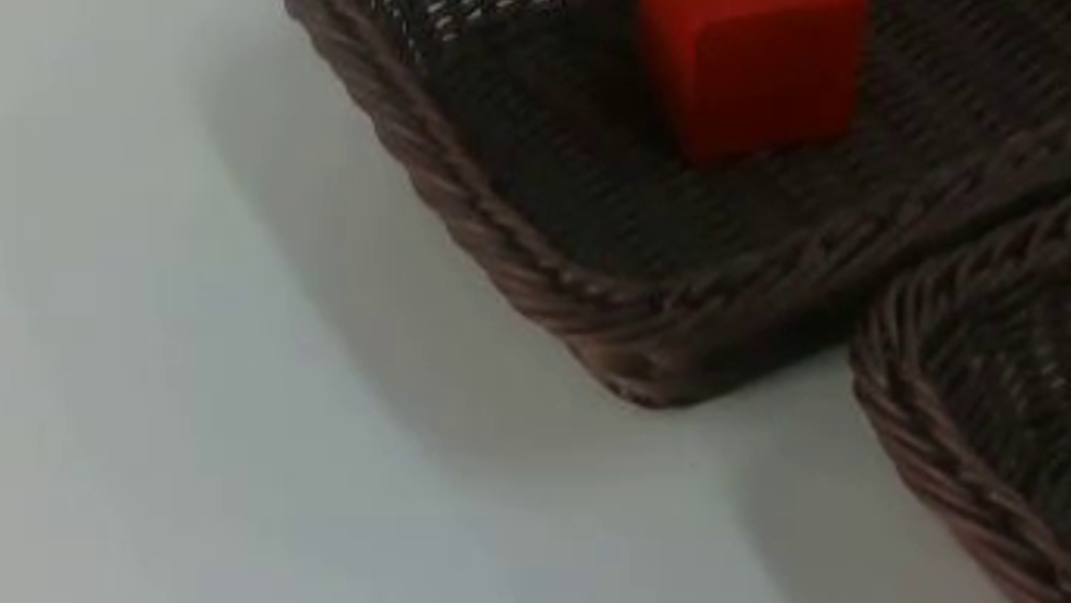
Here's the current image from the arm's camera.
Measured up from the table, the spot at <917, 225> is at 0.066 metres.
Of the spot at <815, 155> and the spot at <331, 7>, the spot at <815, 155> is lower.
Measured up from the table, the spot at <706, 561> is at 0.000 metres.
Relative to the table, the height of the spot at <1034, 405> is 0.023 metres.
